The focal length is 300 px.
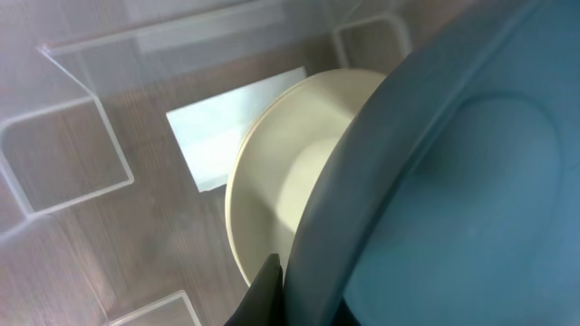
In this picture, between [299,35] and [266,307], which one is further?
[299,35]

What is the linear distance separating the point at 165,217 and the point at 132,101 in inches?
3.81

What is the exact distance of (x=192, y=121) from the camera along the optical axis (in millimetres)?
243

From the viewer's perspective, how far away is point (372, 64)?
0.291 m

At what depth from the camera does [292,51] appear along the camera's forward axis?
0.266 metres

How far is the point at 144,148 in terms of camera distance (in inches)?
9.25

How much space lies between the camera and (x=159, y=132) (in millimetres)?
238

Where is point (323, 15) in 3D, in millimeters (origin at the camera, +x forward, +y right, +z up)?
(272, 33, 136)

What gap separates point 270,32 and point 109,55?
0.429 ft

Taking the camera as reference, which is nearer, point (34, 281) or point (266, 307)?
point (266, 307)

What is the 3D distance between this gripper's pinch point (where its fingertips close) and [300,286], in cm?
3.2

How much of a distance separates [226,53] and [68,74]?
0.389 feet

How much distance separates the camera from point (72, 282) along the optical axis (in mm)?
227

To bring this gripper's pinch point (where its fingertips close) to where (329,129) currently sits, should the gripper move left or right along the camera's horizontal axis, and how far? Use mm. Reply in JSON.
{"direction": "right", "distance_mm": 36}

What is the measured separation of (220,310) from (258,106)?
0.186 meters

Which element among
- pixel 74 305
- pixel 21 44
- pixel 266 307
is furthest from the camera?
pixel 74 305

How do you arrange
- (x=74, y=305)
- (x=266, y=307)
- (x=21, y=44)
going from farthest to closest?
(x=74, y=305) > (x=21, y=44) > (x=266, y=307)

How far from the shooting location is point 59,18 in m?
0.212

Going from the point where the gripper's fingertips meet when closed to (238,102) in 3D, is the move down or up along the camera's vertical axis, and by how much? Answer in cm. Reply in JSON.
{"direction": "up", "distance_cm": 8.6}

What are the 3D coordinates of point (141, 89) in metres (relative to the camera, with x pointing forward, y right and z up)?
(0.231, -0.115, 0.058)

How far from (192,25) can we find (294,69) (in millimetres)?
92

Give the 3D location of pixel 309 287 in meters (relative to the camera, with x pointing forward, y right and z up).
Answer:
(0.061, 0.005, -0.026)

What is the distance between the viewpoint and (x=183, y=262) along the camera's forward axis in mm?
251

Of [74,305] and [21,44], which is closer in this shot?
[21,44]

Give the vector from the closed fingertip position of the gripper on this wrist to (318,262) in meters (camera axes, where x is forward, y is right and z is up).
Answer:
(-0.032, 0.007, 0.013)

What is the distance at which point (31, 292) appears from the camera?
0.719ft

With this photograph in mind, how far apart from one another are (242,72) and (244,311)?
0.735 ft
